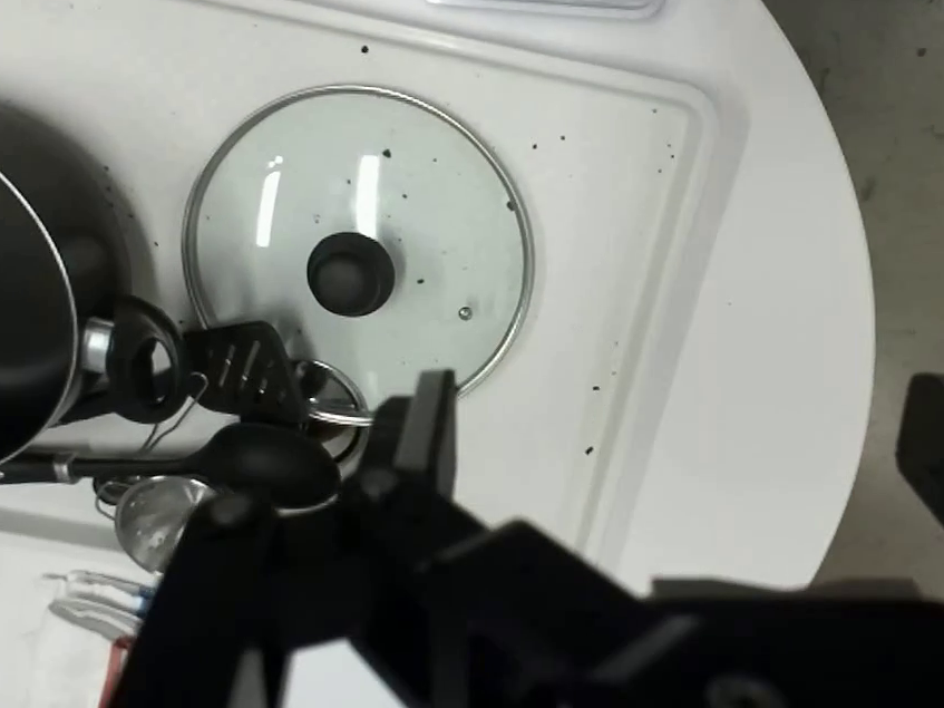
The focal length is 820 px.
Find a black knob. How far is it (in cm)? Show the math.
Pixel: (349, 263)
Edge pixels: (308, 274), (395, 274)
Size in pixels = 395 - 308 = 87 px
Real size ≈ 5.7 cm
Depth = focal length · real size / size in pixels = 820 · 5.7 / 87 = 53.7 cm
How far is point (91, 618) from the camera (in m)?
0.676
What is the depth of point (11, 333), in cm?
59.4
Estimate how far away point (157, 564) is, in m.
0.617
